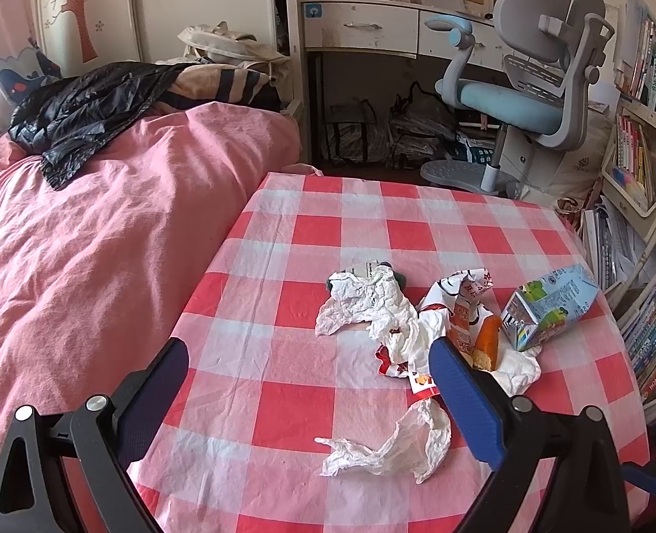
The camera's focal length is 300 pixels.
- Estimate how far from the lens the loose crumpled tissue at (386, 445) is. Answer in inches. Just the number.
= 6.8
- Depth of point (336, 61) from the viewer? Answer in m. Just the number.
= 1.292
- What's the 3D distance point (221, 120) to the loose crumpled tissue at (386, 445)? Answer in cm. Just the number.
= 55.7
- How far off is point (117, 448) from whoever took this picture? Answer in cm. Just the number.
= 5.2
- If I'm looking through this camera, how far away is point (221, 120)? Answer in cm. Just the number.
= 48.9
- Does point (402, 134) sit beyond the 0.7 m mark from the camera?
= yep
